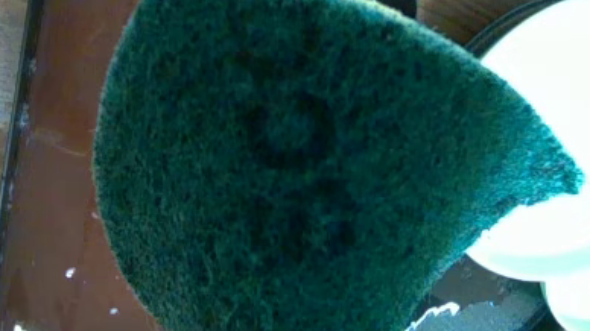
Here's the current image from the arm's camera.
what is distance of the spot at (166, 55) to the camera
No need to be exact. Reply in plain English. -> Relative to the camera, the spot at (166, 55) sits at a depth of 3 in.
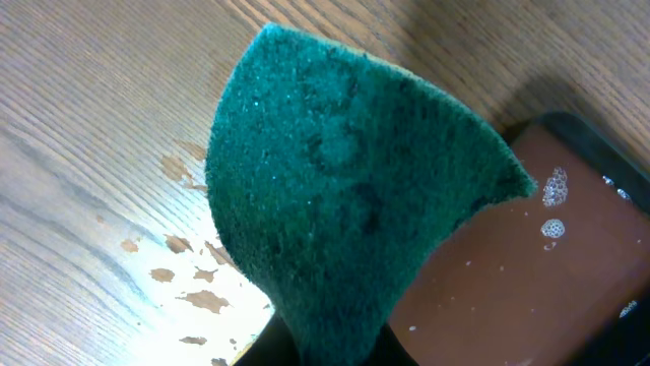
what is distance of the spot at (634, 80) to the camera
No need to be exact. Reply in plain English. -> Relative to the camera, the spot at (634, 80) sits at a depth of 10 in.
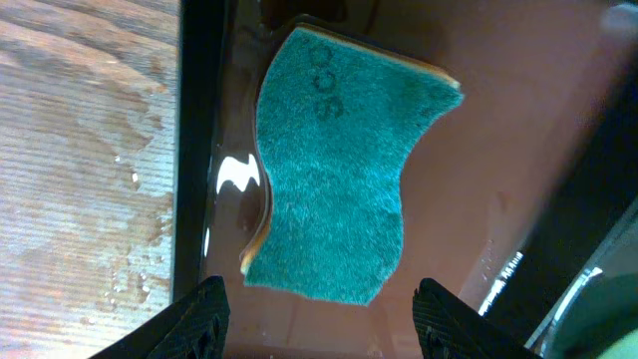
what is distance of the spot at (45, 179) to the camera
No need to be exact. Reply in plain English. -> Relative to the camera, the spot at (45, 179) sits at a depth of 6 in.
